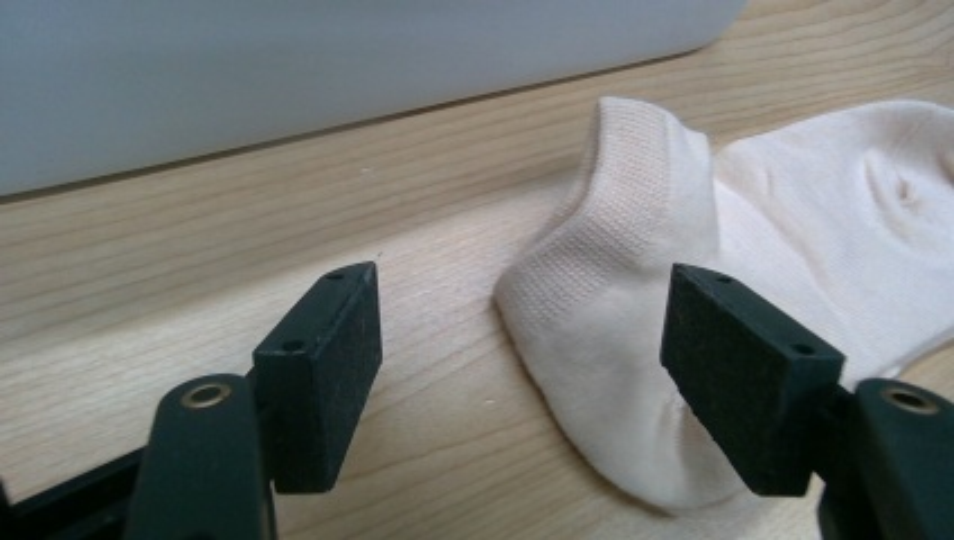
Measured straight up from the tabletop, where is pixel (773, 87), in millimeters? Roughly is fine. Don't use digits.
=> zero millimetres
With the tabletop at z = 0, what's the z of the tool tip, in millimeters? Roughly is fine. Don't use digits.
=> seventeen millimetres
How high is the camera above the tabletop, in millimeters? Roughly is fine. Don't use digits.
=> one hundred fifteen millimetres
